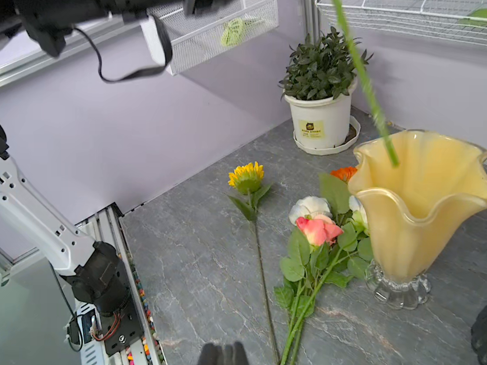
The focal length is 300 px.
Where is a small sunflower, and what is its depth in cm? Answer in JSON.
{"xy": [247, 178], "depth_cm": 67.6}
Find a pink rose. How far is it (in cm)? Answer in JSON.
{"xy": [320, 229], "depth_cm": 51.1}
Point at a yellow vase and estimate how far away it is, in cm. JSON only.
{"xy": [419, 198], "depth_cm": 36.9}
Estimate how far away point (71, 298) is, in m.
0.639
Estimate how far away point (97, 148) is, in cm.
74.5
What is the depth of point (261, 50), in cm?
82.2
